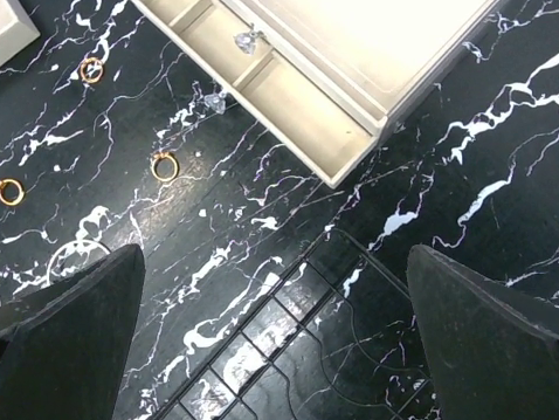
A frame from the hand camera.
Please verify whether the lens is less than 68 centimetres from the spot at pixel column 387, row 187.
Yes.

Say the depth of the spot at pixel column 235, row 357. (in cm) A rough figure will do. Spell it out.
Thirty-seven centimetres.

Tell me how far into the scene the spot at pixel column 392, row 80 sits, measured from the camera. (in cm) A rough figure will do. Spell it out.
Thirty centimetres.

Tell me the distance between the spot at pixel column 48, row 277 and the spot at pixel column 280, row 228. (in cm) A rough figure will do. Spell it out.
Twenty centimetres.

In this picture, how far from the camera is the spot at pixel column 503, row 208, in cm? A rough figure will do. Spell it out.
Thirty-five centimetres.

